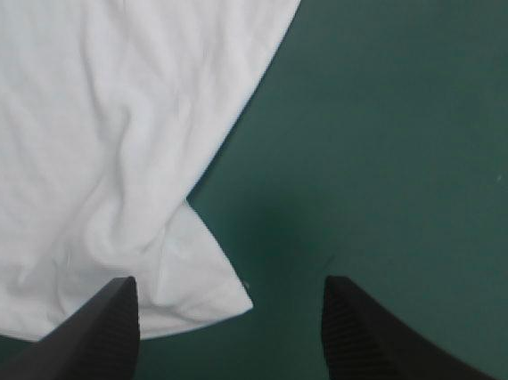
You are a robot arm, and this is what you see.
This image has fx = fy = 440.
[INFO] fingertips → the T-shirt at x=71, y=151 (cm): 21.0
